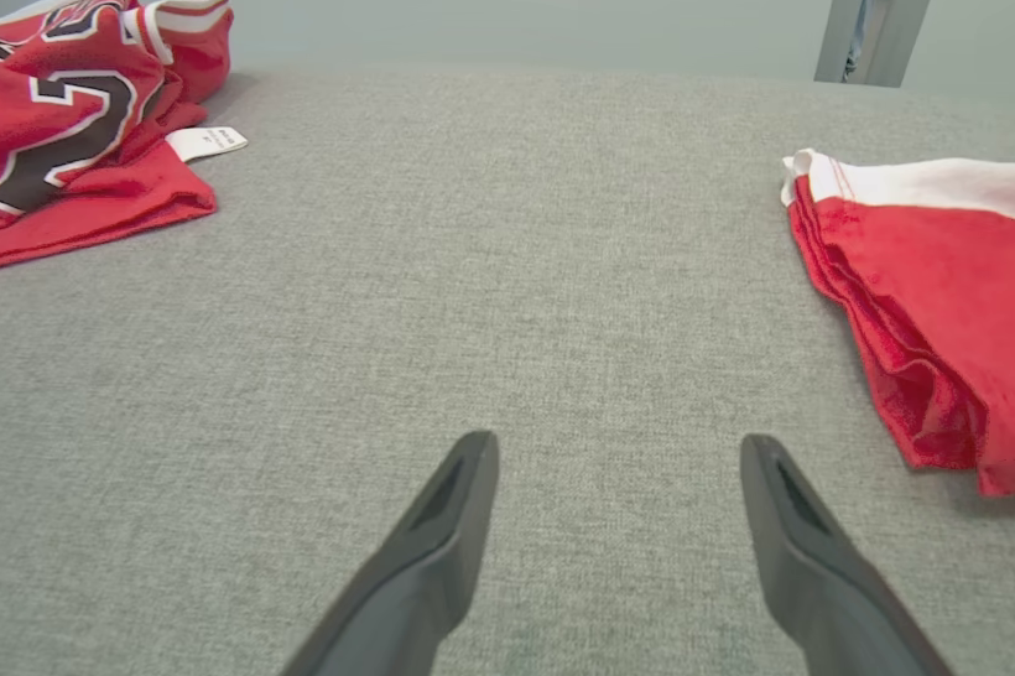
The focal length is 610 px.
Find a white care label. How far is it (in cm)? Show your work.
Pixel: (201, 140)
Edge pixels: (173, 148), (238, 132)
Apparent span = √((238 − 173)² + (148 − 132)²) = 67 px
True span ≈ 3.0 cm
Depth = focal length × true span / apparent span = 610 × 3.0 / 67 = 27.3 cm
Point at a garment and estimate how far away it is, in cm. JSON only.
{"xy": [9, 165], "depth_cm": 24.3}
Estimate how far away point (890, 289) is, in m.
0.19
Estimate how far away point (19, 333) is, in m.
0.20
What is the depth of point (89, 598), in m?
0.14
